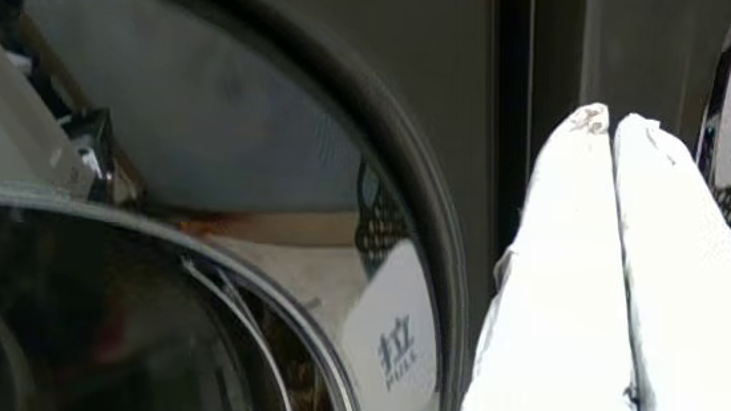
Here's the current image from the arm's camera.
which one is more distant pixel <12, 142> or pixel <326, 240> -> pixel <326, 240>
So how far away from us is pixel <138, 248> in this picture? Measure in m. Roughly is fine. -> 0.26 m
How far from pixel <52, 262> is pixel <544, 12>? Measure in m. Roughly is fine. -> 0.23 m
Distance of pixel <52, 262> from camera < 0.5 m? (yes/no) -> yes
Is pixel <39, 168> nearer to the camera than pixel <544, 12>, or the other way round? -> pixel <39, 168>
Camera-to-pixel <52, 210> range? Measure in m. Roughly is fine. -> 0.23 m
